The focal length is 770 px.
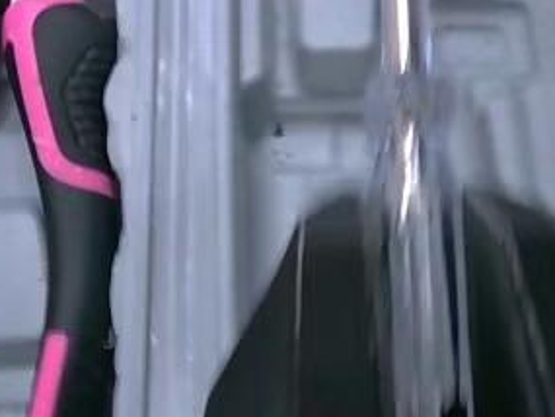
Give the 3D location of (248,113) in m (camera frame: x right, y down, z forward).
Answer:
(-0.005, -0.018, 0.151)

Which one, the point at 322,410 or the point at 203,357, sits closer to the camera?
the point at 322,410

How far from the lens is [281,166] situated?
148mm

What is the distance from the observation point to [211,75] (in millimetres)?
147

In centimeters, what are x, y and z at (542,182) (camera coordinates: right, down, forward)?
(5.3, -0.5, 14.9)

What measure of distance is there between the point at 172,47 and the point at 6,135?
3.8 centimetres

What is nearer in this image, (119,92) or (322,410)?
(322,410)

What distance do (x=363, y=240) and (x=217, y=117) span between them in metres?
0.074

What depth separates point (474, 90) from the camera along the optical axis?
0.158m

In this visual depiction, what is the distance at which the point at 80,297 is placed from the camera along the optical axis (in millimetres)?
132

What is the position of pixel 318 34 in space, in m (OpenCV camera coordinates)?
(0.009, -0.036, 0.158)

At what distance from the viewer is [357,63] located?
0.514 ft

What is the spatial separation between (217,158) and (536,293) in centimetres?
8.5

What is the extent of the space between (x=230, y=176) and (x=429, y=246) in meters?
0.064

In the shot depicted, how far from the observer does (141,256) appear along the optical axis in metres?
0.135

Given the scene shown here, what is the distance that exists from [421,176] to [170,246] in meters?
0.059

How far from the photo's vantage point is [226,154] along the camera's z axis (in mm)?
142

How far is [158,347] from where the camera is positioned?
0.132 meters

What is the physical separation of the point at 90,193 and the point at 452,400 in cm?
8.2

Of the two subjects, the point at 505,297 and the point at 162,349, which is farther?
the point at 162,349

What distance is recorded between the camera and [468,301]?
0.075 m
